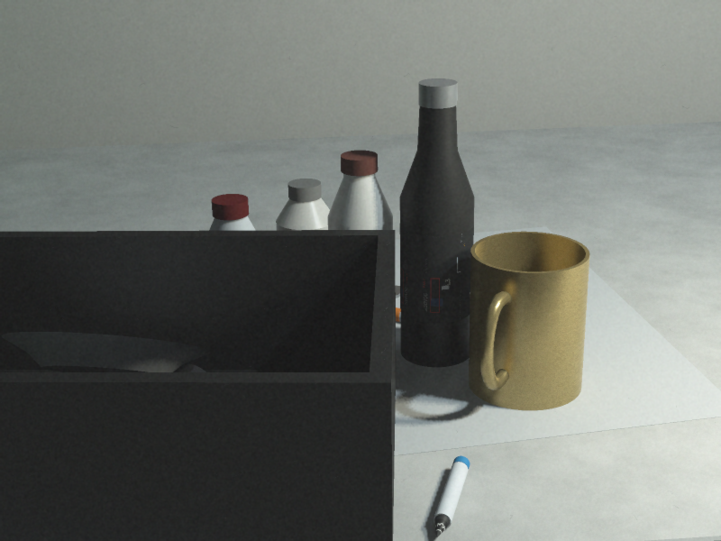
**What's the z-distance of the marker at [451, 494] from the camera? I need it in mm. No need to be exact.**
Roughly 729 millimeters.

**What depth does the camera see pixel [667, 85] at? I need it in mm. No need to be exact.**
Roughly 1625 millimeters.

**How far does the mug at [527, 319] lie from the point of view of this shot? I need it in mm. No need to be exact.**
Roughly 825 millimeters.

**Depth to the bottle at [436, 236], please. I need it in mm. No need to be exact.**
Roughly 881 millimeters.

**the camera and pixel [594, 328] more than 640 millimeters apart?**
Yes.

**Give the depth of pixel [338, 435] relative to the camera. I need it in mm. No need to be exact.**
Roughly 656 millimeters.

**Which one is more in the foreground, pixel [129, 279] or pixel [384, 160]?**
Pixel [129, 279].

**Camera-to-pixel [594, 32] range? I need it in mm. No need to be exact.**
Roughly 1587 millimeters.

